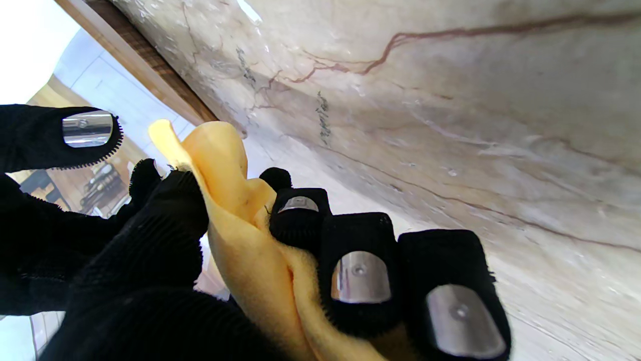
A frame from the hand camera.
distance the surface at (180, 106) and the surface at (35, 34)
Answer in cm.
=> 66.4 cm or so.
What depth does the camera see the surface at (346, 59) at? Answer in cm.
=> Looks like 8.6 cm.
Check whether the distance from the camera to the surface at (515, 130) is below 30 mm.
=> no
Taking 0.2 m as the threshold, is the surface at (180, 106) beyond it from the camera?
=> yes
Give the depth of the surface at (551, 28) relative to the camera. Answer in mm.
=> Roughly 44 mm.
